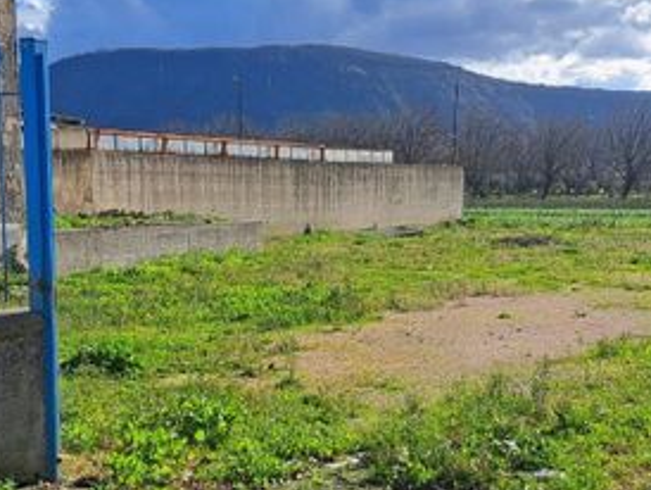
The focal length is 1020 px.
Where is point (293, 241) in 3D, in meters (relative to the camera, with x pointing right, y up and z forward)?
(-0.84, 0.06, 27.29)

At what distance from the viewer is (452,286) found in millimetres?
15833

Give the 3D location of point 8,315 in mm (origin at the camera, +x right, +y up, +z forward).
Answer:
(-1640, -369, 5329)

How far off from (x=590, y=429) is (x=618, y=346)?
3.59 metres

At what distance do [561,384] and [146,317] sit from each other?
18.8 ft

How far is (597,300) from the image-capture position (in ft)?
47.6

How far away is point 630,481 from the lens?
541cm

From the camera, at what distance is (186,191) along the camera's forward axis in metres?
24.9

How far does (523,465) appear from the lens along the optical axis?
5.78 metres

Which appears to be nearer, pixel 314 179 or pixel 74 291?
pixel 74 291

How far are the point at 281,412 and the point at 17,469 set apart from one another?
2115mm

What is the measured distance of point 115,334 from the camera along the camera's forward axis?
10.6 meters

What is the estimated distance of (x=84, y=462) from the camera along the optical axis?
228 inches

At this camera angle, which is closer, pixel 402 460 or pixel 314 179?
pixel 402 460

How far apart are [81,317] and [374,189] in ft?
77.0

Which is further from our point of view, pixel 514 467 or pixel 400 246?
pixel 400 246

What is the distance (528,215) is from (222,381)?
43396 millimetres

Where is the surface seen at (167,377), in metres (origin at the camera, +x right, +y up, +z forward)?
(-1.32, -1.11, 8.53)

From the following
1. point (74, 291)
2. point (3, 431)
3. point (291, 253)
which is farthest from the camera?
point (291, 253)

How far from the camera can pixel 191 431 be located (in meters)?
6.32

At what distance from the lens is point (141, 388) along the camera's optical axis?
7.86 metres

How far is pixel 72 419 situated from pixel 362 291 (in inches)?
331

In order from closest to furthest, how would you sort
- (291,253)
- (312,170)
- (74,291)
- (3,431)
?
1. (3,431)
2. (74,291)
3. (291,253)
4. (312,170)
